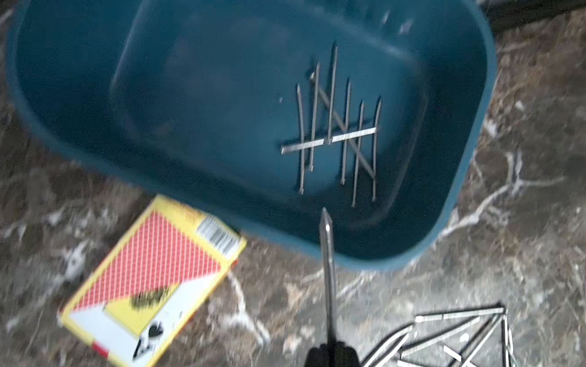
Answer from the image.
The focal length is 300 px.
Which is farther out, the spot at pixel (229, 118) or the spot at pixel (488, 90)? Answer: spot at pixel (229, 118)
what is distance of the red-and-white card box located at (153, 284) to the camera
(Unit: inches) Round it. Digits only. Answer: 8
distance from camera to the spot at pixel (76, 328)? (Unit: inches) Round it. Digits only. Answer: 8
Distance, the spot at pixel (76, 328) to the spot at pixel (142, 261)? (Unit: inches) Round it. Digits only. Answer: 2
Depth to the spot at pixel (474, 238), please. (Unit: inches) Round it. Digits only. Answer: 9
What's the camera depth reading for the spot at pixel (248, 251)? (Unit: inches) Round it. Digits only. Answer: 9
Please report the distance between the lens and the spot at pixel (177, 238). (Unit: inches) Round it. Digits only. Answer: 8
